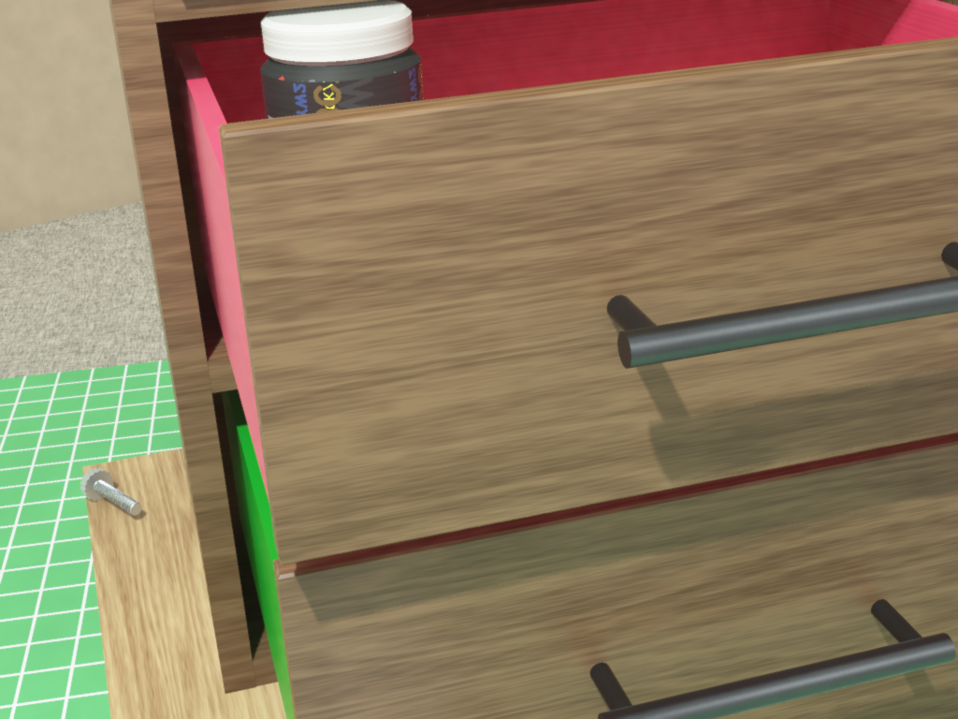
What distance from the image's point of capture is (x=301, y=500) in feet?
1.326

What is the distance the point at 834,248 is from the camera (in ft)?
1.382

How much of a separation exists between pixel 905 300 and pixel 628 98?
0.102 meters

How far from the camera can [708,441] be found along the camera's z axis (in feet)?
1.435

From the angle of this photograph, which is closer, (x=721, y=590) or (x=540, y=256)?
(x=540, y=256)

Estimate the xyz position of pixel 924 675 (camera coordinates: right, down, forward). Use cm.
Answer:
(18.1, 12.8, 54.1)

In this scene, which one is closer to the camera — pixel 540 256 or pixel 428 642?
pixel 540 256

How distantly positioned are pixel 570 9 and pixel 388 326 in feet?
1.006

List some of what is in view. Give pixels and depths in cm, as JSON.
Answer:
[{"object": "bolt", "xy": [105, 489], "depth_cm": 78.0}]

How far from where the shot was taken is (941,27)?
0.590 metres

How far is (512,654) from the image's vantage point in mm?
478

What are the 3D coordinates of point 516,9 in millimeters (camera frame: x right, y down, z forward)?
(18, -167, 635)

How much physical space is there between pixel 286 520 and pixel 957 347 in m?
0.232

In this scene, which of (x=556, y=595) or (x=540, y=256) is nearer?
(x=540, y=256)

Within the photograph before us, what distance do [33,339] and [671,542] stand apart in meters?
2.471

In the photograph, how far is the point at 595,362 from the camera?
414 millimetres

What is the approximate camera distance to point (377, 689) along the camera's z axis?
46.8 cm

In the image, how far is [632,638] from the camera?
0.491 metres
